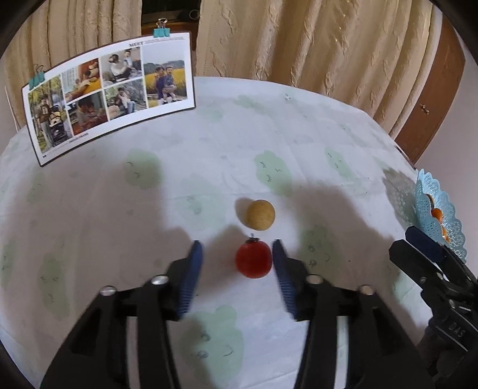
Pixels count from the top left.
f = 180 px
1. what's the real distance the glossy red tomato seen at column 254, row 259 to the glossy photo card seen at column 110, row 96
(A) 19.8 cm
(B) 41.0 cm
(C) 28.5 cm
(C)
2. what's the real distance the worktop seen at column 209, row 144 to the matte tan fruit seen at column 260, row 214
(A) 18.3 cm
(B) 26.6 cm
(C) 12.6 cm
(C)
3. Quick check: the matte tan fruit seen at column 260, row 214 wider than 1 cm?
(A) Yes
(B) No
(A)
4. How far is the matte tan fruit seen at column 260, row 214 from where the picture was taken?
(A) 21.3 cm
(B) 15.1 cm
(B)
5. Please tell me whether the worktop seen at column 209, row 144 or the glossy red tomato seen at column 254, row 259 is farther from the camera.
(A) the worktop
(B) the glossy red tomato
(A)
